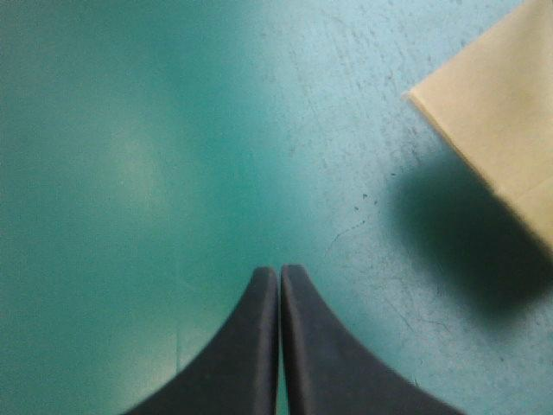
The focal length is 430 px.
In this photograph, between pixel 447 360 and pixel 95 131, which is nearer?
pixel 447 360

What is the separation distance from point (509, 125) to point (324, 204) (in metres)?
0.17

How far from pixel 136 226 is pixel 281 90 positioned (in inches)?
7.43

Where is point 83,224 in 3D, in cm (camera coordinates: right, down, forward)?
(-18.2, 3.7, 41.2)

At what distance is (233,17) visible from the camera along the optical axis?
450 millimetres

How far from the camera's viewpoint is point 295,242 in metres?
0.37

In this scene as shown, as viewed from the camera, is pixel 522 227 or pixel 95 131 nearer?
pixel 522 227

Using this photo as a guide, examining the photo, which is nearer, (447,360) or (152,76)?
(447,360)

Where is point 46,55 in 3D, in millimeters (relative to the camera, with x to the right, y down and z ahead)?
(-254, -147, 485)

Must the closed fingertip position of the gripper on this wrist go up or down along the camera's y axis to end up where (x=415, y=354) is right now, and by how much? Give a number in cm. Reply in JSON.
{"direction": "down", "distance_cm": 9.5}

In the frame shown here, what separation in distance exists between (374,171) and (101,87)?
0.977 feet

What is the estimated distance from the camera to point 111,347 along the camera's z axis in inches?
14.64

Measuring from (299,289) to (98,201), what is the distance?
36.1 centimetres

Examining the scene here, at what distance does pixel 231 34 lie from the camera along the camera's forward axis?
1.459 ft

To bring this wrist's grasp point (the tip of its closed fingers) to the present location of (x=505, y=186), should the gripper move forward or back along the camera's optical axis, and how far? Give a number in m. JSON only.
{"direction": "forward", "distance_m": 0.104}

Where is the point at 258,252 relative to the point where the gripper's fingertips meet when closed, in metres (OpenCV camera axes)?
(-0.014, 0.026, 0.251)

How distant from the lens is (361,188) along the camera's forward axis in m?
0.37

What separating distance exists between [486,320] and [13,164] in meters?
0.46

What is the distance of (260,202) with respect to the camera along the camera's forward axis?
1.259 ft

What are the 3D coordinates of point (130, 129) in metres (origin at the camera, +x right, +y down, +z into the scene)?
(-0.144, -0.058, 0.434)

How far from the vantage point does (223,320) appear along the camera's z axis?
36.0 cm

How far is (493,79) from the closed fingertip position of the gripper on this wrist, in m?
0.19

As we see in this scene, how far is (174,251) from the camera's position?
386 mm

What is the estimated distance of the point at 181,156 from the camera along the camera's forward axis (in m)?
0.41

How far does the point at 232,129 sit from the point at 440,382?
0.27 m
